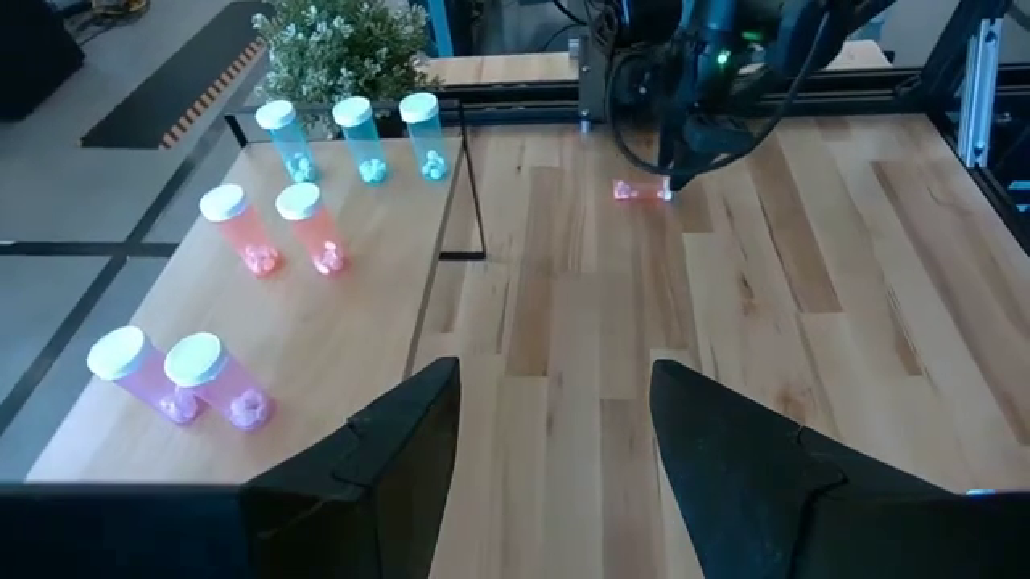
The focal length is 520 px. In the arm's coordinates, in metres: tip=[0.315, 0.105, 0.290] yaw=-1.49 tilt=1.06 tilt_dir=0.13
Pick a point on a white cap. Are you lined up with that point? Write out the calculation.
White cap: at (195, 362)
Where the gripper would land if it went straight down: below the image
Gap right in the image ≈ -0.171 m
Gap up in the image ≈ 0.076 m
Image right, in the arm's axes = (cos(yaw), sin(yaw)) = (cos(-1.49), sin(-1.49)) = (0.081, -0.997)
Image up, in the arm's axes = (-sin(yaw), cos(yaw)) = (0.997, 0.081)
Move = gap right * image right + gap up * image up = -0.171 * (0.081, -0.997) + 0.076 * (0.997, 0.081) = (0.062, 0.177) m
New position = tip + move = (0.315, 0.105) + (0.062, 0.177) = (0.377, 0.282) m
Length of the move = sqrt(0.062^2 + 0.177^2) = 0.188 m
Lined up (within 0.02 m)? 0.188 >= 0.02, so no
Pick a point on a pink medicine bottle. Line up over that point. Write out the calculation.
Pink medicine bottle: at (227, 209)
Where the gripper would land if it went straight down: below the image
Gap right in the image ≈ -0.198 m
Gap up in the image ≈ 0.188 m
Image right, in the arm's axes = (cos(yaw), sin(yaw)) = (cos(-1.49), sin(-1.49)) = (0.081, -0.997)
Image up, in the arm's axes = (-sin(yaw), cos(yaw)) = (0.997, 0.081)
Move = gap right * image right + gap up * image up = -0.198 * (0.081, -0.997) + 0.188 * (0.997, 0.081) = (0.171, 0.213) m
New position = tip + move = (0.315, 0.105) + (0.171, 0.213) = (0.486, 0.318) m
Length of the move = sqrt(0.171^2 + 0.213^2) = 0.273 m
Lined up before moving (within 0.02 m)? 0.273 >= 0.02, so no
